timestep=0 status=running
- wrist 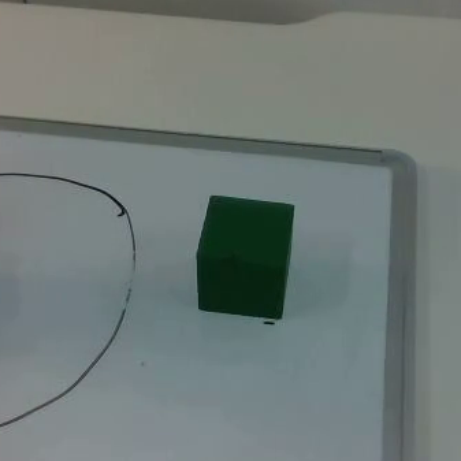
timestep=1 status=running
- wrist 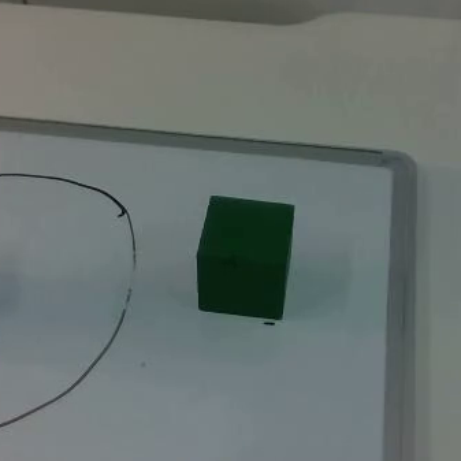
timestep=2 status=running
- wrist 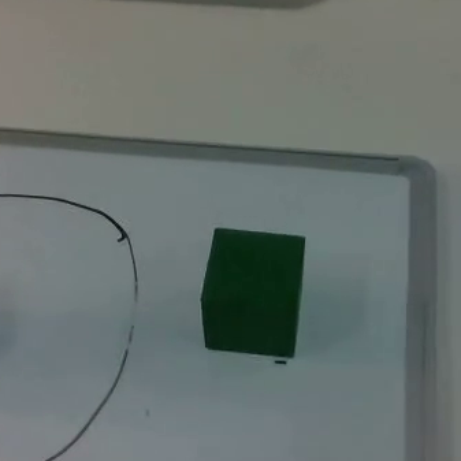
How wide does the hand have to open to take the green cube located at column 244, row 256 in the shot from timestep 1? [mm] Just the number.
50

